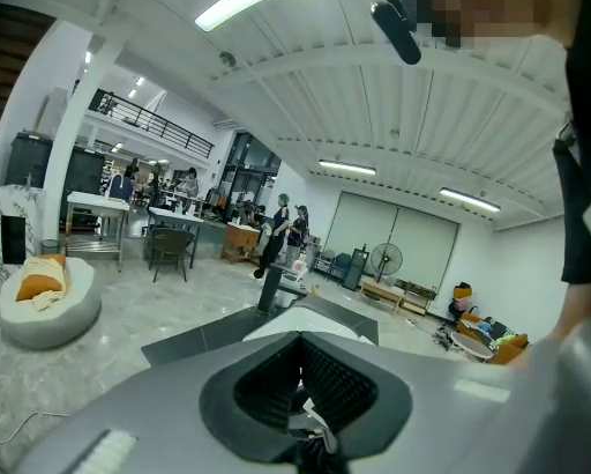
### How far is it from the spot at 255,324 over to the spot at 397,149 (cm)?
Around 344.2 cm, point to point.

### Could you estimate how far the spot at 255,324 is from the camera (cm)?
It's about 51.3 cm away.

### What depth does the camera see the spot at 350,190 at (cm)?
489.0 cm, roughly.

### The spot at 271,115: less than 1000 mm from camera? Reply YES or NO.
NO

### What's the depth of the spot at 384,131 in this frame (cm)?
Roughly 233.5 cm.

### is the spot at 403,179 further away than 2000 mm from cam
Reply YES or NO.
YES

